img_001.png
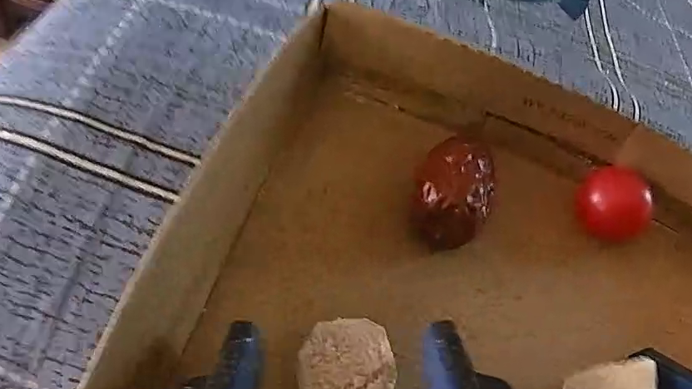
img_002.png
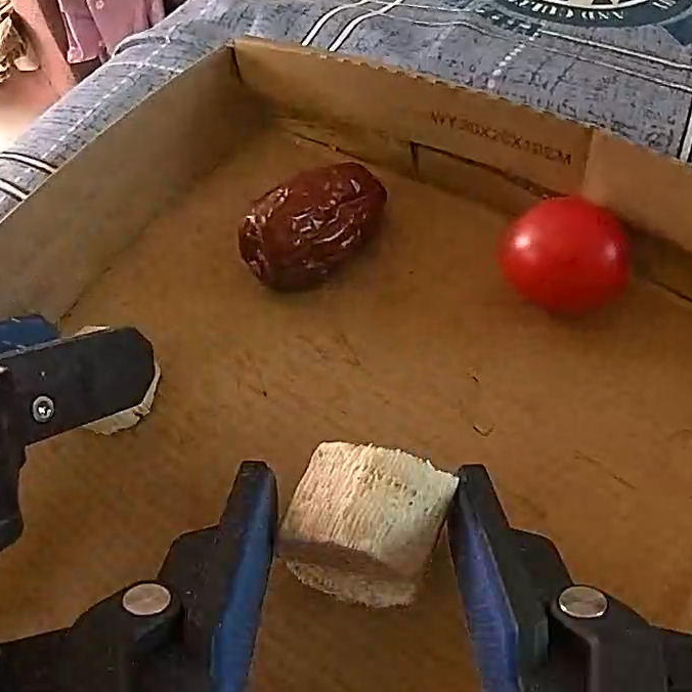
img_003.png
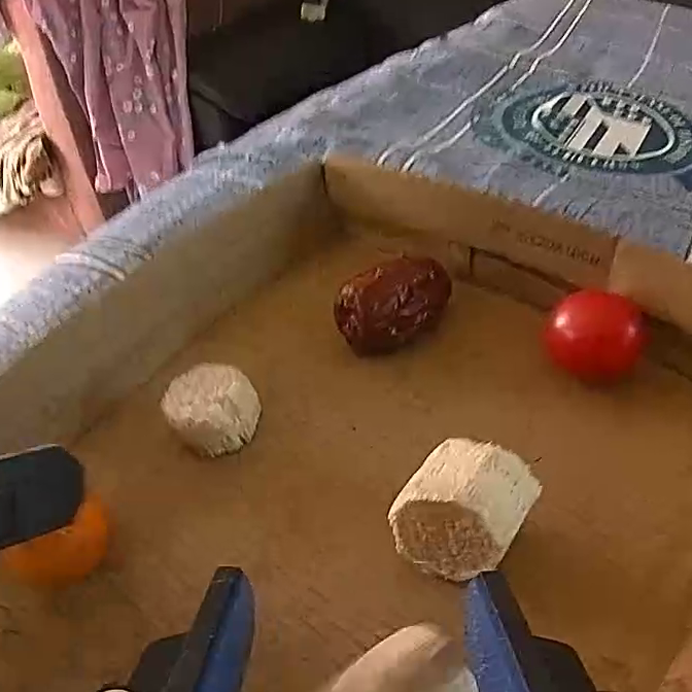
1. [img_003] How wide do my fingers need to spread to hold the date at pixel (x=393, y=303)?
2.9cm
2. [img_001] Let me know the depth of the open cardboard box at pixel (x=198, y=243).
The open cardboard box at pixel (x=198, y=243) sits about 12.9cm away.
